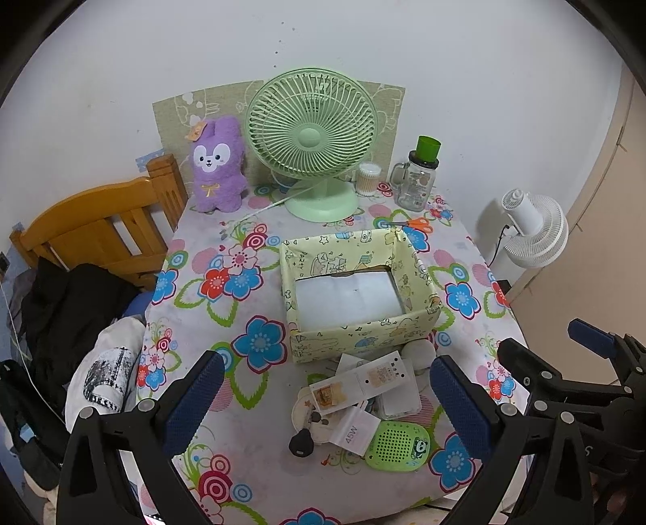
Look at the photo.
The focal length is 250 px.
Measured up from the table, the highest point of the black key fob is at 16 mm.
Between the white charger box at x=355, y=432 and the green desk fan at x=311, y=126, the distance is 421 mm.
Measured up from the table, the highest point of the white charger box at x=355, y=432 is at 36 mm.
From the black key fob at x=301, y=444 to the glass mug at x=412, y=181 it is 552 mm.
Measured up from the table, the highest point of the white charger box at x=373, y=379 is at 59 mm.
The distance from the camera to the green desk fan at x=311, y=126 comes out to 316 mm.
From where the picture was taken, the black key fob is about 262 mm away.
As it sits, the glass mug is 128 mm tall.
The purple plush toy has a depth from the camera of 479 mm.
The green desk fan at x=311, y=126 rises 306 mm from the table.
